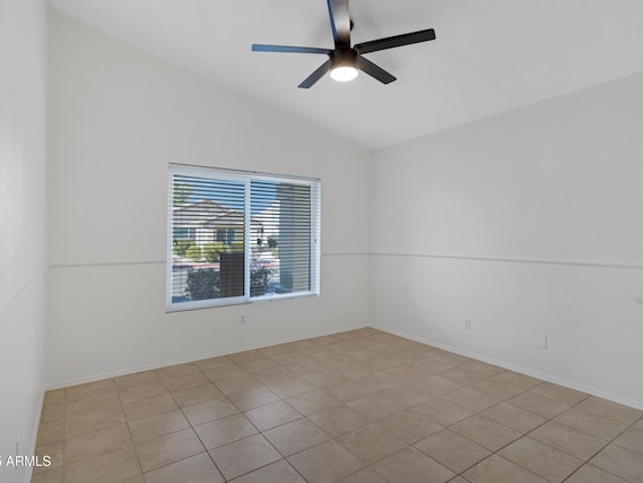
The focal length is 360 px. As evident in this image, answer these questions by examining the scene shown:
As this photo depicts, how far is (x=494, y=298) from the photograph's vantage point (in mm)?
3653

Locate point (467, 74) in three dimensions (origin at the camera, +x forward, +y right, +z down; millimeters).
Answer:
(3040, 1261, -1445)

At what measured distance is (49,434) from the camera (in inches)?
95.3

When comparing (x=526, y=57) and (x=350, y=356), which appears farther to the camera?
(x=350, y=356)

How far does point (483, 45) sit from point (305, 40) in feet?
4.68

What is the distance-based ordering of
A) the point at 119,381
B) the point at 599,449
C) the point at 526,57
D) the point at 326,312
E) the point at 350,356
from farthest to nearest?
the point at 326,312 > the point at 350,356 > the point at 119,381 > the point at 526,57 > the point at 599,449

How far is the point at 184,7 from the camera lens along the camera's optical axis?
2849 mm

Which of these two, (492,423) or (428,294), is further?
(428,294)

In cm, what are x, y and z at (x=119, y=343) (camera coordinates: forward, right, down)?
(344, -191, 96)

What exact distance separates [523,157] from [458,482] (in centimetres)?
286

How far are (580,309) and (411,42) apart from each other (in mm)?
2584

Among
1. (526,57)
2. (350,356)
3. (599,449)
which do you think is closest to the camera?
(599,449)

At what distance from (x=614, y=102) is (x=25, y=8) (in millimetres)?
3978

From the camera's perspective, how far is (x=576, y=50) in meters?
2.53

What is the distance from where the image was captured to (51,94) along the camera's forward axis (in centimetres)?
312

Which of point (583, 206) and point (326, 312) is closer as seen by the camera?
point (583, 206)

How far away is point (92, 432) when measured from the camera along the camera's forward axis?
2.46m

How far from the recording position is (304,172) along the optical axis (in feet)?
15.2

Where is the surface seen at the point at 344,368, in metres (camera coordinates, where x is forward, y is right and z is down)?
(3.61, 0.23, 1.28)

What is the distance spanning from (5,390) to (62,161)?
7.96ft

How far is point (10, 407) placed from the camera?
4.94 ft

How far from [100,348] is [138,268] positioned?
2.59 ft

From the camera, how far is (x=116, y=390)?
10.2ft
